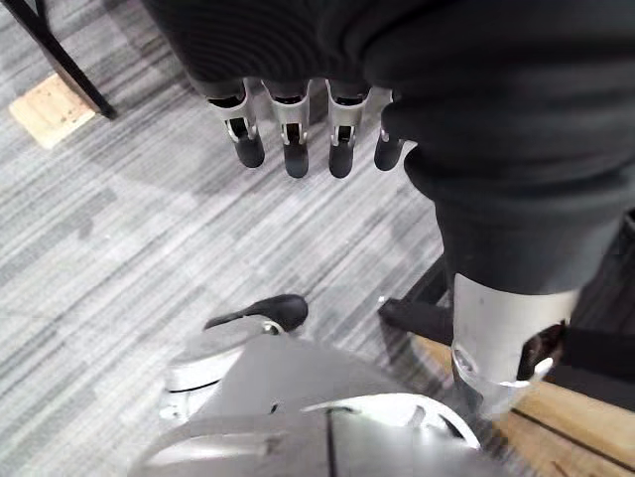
camera proximity point (13, 299) vs point (522, 301) = point (522, 301)
camera proximity point (119, 221) vs point (550, 265) = point (550, 265)
camera proximity point (119, 162) vs point (507, 363) = point (507, 363)
camera-to-point (145, 206) distance = 0.573m
